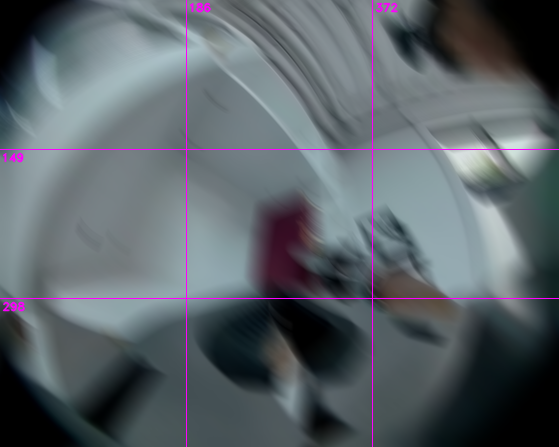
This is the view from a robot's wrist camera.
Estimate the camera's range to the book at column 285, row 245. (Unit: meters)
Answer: 0.294 metres.
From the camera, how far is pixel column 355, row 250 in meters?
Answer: 0.165 metres.
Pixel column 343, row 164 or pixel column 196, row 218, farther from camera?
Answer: Pixel column 343, row 164.
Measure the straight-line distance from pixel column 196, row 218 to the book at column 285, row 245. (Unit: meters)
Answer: 0.230 metres.
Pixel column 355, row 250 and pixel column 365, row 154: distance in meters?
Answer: 1.235 metres.
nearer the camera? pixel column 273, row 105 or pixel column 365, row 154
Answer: Pixel column 273, row 105.
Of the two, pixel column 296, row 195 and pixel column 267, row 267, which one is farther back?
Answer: Pixel column 296, row 195.
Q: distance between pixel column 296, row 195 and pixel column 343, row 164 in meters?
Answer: 0.969 metres.
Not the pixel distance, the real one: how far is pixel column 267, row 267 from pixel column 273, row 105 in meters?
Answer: 0.572 metres.
